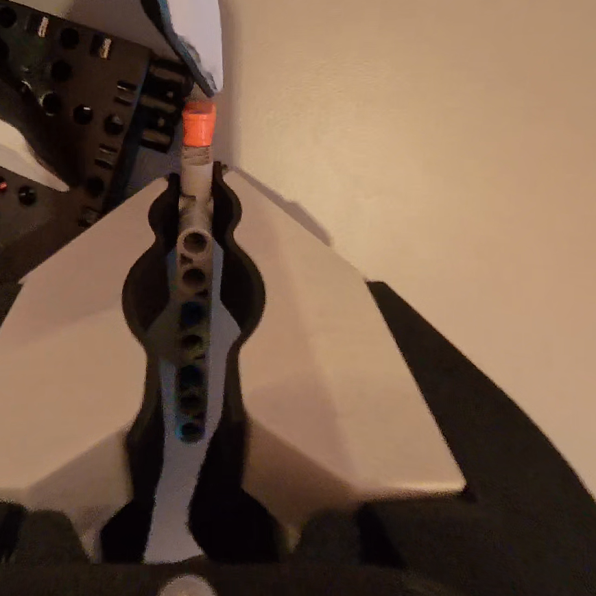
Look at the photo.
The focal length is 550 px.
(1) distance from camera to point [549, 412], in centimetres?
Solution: Approximately 18.6cm.
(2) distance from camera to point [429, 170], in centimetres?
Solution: Approximately 16.0cm.
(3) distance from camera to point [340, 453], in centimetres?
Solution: Approximately 7.2cm.
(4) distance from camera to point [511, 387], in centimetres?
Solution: Approximately 18.3cm.
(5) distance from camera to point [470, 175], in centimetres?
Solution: Approximately 16.2cm.
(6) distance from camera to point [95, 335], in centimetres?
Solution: Approximately 8.1cm.
